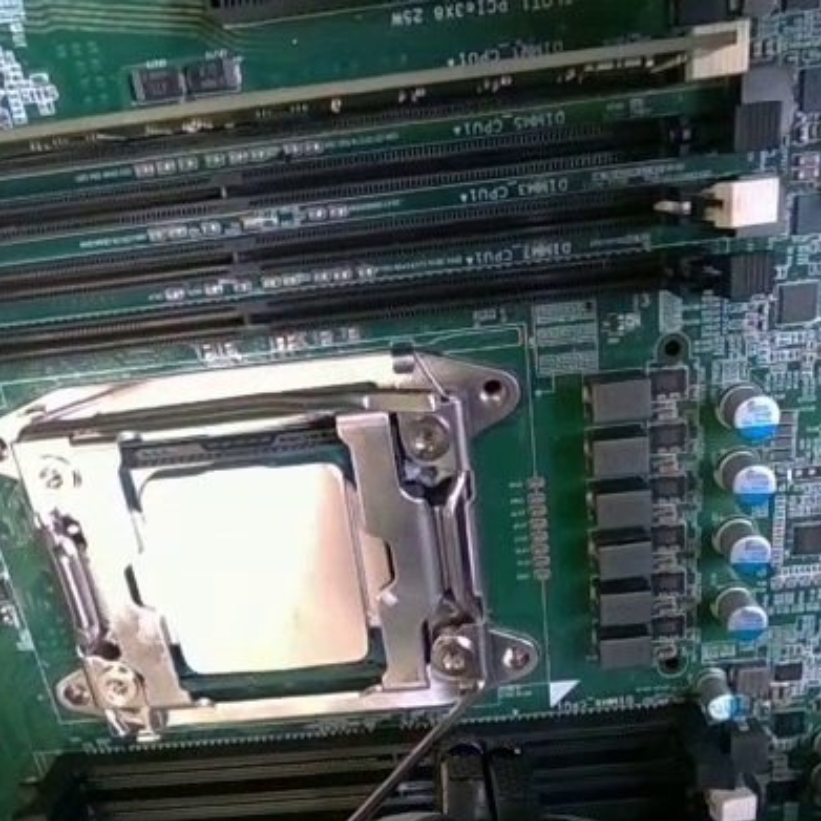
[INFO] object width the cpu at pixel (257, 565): 4 cm
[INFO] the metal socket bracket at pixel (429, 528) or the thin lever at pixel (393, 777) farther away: the thin lever
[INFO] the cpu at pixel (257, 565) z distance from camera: 16 cm
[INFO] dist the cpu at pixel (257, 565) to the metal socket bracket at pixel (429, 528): 3 cm
